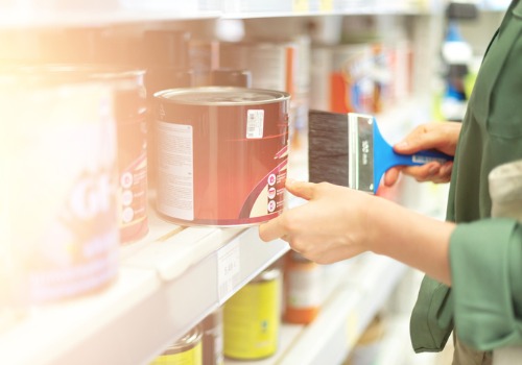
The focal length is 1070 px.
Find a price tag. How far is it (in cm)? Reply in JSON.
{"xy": [228, 269], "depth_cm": 124.7}
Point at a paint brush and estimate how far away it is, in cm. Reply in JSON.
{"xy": [355, 151], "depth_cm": 142.8}
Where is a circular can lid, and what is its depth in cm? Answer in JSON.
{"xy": [221, 96], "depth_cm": 133.9}
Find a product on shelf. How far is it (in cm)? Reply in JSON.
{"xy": [132, 149], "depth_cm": 114.0}
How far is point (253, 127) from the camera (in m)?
1.216
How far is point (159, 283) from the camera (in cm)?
109.2
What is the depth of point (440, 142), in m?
1.482
